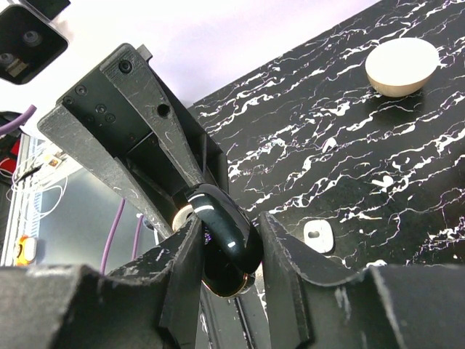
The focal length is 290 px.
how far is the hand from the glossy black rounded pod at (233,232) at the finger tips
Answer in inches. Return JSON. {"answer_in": 0.8}
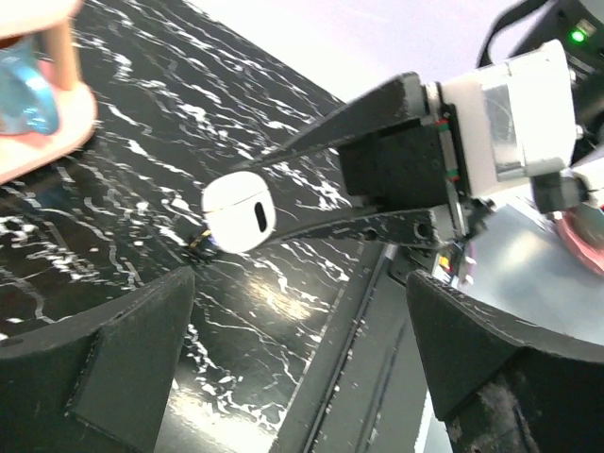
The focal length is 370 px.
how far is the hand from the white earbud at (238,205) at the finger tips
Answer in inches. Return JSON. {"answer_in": 2.9}
